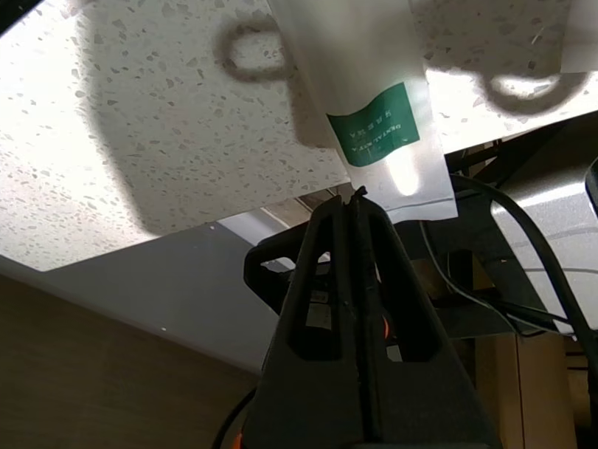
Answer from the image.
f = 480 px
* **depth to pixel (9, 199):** 11.2 in
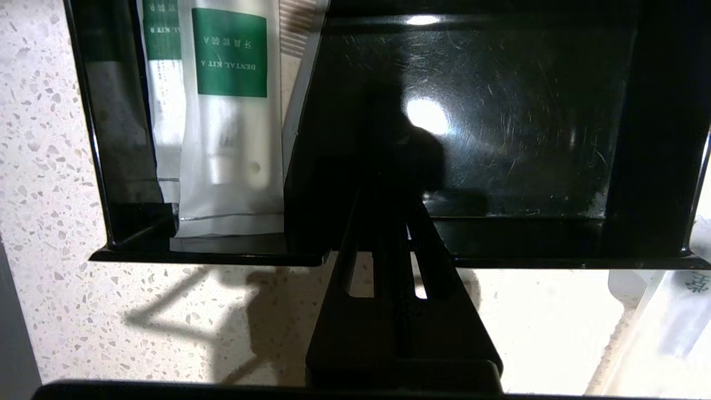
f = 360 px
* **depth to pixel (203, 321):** 8.0 in
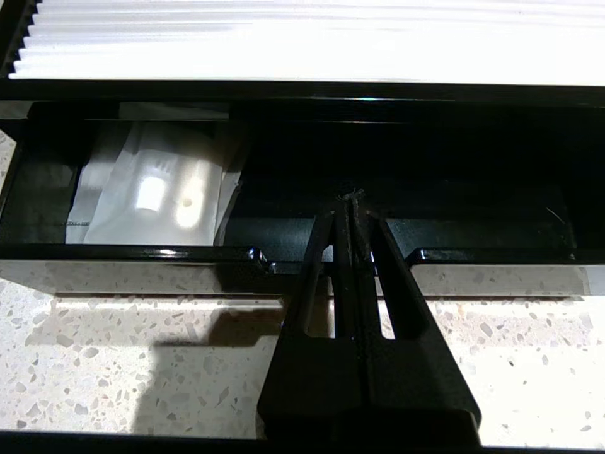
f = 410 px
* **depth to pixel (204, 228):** 5.9 in
